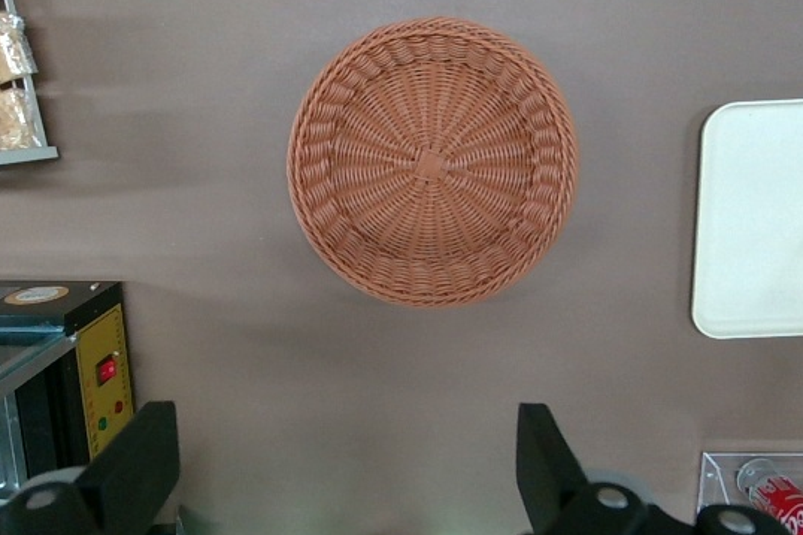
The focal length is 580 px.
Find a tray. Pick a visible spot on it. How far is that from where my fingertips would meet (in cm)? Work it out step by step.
Where the fingertips would meet: at (352, 411), depth ~ 16.3 cm
Tray: at (764, 218), depth ~ 63.4 cm
Ahead = object depth - fingertip depth = 63.4 - 16.3 = 47.1 cm
Right of the fingertips ~ 42.0 cm
Down from the fingertips ~ -6.0 cm
Total distance = sqrt(ahead**2 + right**2 + down**2) = sqrt(47.1**2 + 42.0**2 + (-6.0)**2) = 63.4 cm
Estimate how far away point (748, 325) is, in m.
0.660
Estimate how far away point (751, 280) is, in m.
0.649
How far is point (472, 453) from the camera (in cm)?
71.0
